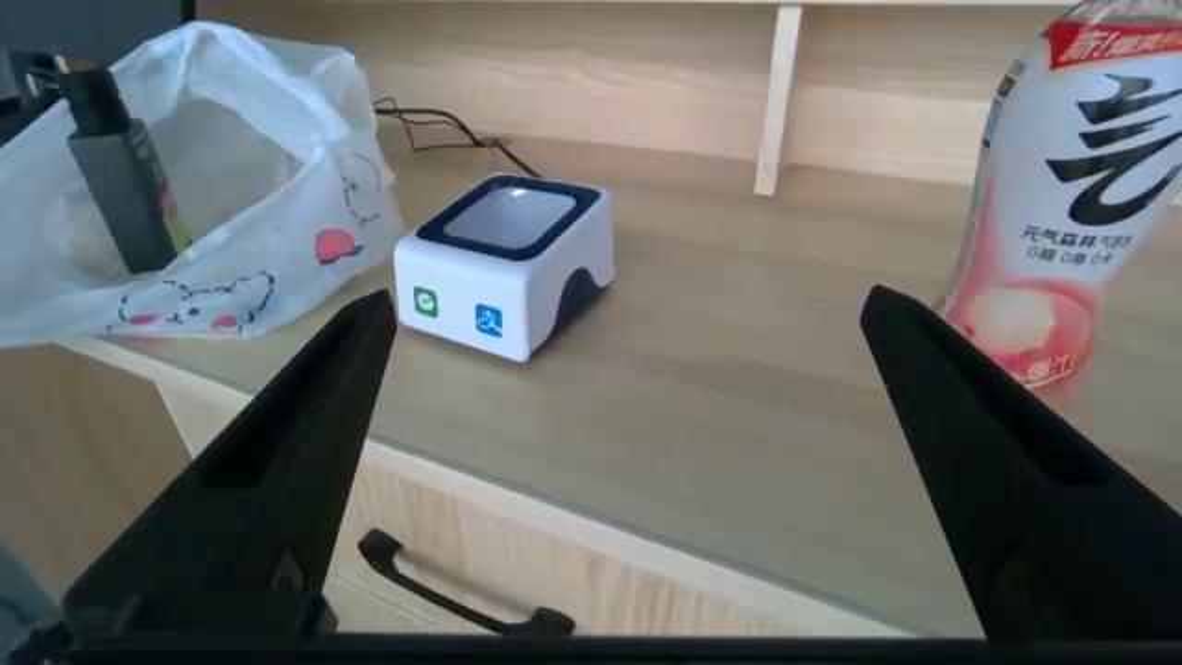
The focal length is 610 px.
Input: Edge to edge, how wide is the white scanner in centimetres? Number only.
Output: 13.6
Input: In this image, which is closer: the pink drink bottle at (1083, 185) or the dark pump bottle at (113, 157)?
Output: pink drink bottle
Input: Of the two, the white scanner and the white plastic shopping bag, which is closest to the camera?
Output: white scanner
